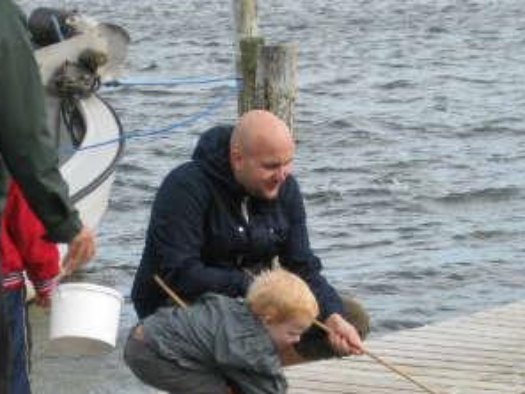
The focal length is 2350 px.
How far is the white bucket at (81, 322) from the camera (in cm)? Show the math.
Endpoints: (49, 317), (120, 317)
Physical size: about 23.0 cm
Size in the image = 120 - 49 = 71 px
Depth = focal length * physical size / size in the image = 2350 * 23.0 / 71 = 761.3 cm
